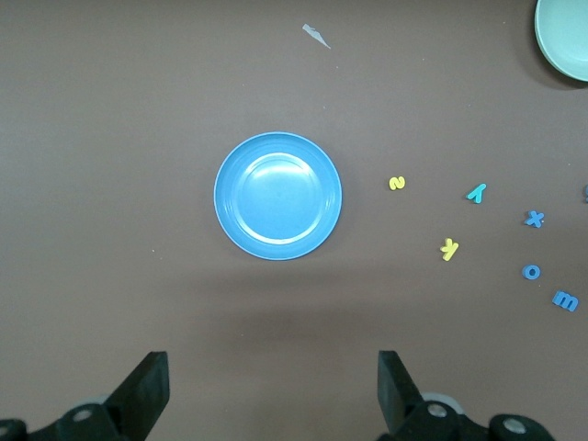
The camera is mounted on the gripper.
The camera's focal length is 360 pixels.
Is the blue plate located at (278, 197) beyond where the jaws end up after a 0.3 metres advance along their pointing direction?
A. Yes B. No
A
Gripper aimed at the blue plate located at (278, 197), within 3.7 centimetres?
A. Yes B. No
B
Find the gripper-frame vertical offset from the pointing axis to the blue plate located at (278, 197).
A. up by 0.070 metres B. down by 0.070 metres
A
